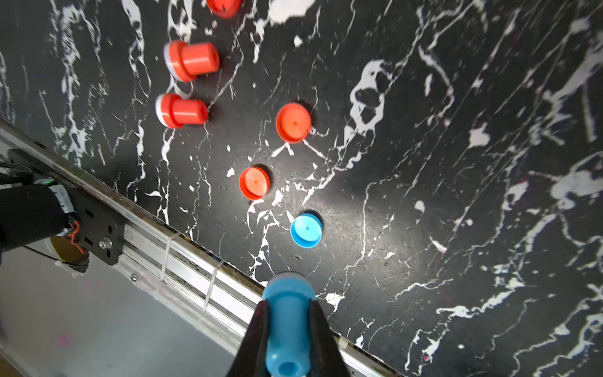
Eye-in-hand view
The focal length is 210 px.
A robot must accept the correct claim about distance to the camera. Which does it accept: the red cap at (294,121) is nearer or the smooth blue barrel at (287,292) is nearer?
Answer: The smooth blue barrel is nearer.
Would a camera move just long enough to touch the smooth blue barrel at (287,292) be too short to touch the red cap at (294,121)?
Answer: Yes.
